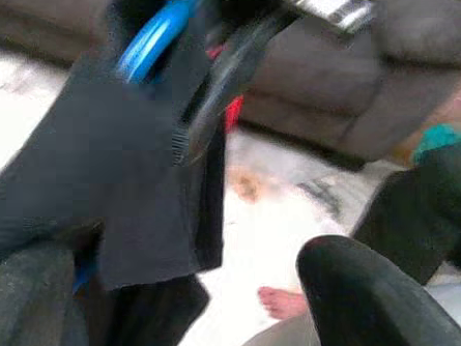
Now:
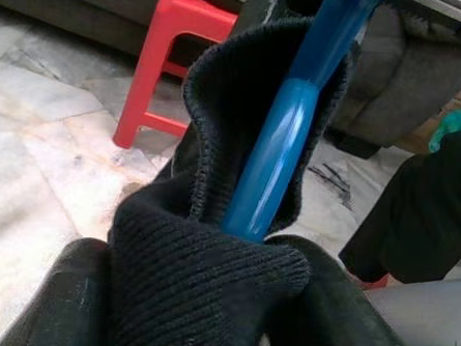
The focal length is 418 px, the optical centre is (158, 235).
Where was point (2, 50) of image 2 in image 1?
[2, 79]
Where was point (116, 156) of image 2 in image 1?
hidden
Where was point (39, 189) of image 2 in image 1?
hidden
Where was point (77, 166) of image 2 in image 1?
hidden
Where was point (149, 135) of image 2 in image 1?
hidden
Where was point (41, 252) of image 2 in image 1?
hidden
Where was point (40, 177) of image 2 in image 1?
hidden
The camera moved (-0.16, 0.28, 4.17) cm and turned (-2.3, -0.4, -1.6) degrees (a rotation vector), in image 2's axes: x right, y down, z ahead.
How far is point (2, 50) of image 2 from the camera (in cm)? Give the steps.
Same point in image 1: (2, 79)
Lens distortion: small
With the camera's turn undone = (2, 79) rotated by (2.3, 0.4, 1.6) degrees = (8, 56)
Parallax in x = 8 - 2 = 6 px, too small to triangulate
Depth ≈ 130.9 cm
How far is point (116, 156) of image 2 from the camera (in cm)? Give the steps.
Same point in image 1: hidden, so can't triangulate
Depth ≈ 117.0 cm
